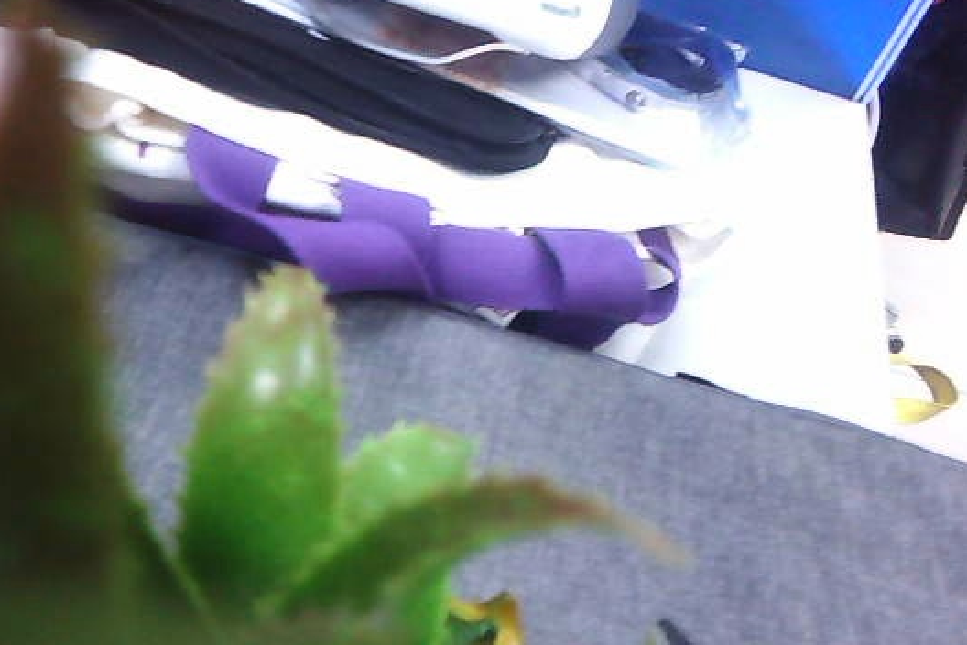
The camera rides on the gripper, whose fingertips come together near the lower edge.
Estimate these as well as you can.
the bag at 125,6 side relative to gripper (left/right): Left.
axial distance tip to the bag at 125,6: 311 millimetres.
